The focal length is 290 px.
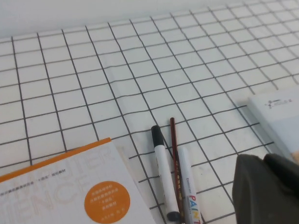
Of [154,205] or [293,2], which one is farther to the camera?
[293,2]

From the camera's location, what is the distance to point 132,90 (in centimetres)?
50.2

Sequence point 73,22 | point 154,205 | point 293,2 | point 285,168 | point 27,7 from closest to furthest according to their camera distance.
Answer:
1. point 285,168
2. point 154,205
3. point 27,7
4. point 73,22
5. point 293,2

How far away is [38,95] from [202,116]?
267 mm

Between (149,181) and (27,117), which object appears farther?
(27,117)

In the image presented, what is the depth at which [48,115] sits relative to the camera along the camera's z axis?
45.5cm

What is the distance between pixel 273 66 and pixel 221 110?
16.4 centimetres

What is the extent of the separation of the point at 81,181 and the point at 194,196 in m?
0.142

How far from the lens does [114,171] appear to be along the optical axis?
35.0 centimetres

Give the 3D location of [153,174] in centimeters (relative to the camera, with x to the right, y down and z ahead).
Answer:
(0.6, 8.5, 40.1)

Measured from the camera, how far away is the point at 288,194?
0.269 feet

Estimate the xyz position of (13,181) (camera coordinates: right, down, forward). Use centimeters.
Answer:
(-15.4, 7.9, 33.3)

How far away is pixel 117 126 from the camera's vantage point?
1.475ft

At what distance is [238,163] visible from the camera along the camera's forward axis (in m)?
0.115

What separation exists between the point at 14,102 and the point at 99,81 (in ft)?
0.460

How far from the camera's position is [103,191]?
333 mm

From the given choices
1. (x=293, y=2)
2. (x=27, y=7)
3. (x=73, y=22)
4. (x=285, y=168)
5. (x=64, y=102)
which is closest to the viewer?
(x=285, y=168)

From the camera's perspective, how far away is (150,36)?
0.600 m

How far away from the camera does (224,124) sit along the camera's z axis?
0.468 meters

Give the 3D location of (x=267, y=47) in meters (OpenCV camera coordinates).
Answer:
(0.239, -0.132, 0.605)

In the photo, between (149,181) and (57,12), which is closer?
(149,181)

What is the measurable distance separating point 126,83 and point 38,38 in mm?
206

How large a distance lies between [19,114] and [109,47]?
21.2cm
